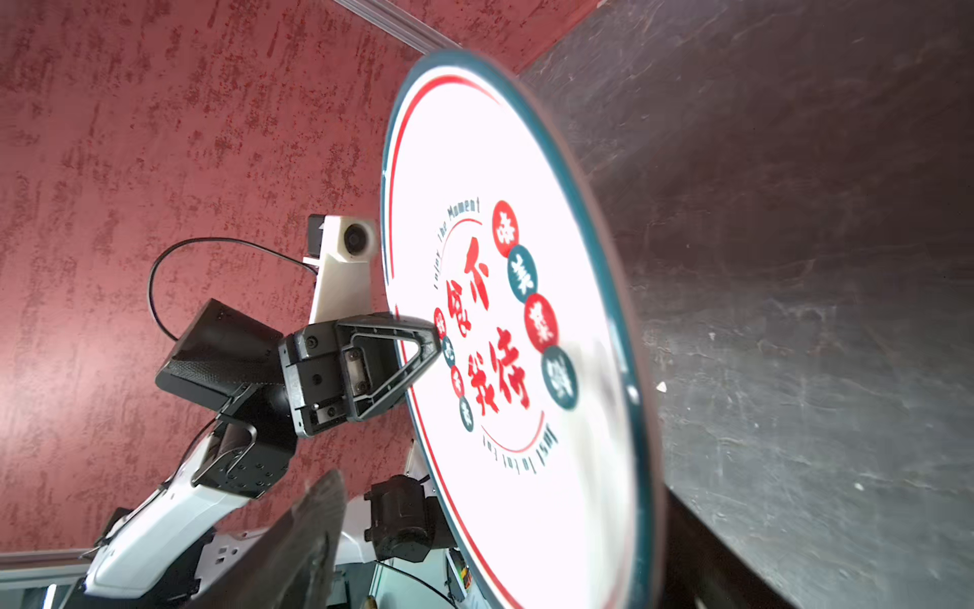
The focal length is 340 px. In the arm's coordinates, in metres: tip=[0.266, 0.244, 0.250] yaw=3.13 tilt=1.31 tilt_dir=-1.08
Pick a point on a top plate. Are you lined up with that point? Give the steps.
Top plate: pixel (532, 411)
Spot straight below the gripper: (565, 497)
Gap right in the picture ≈ -0.007 m
Gap up in the picture ≈ 0.026 m
Picture right, in the arm's axes = (cos(yaw), sin(yaw)) = (cos(3.13), sin(3.13)) = (-1.000, 0.012)
Picture up, in the arm's axes = (-sin(yaw), cos(yaw)) = (-0.012, -1.000)
Move = gap right × picture right + gap up × picture up = -0.007 × (-1.000, 0.012) + 0.026 × (-0.012, -1.000) = (0.007, -0.026) m
Goal = tip + move = (0.266, 0.244) + (0.007, -0.026) = (0.273, 0.218) m
Distance to move = √(0.007² + (-0.026)²) = 0.027 m
Lined up (within 0.02 m)? 0.027 ≥ 0.02, so no
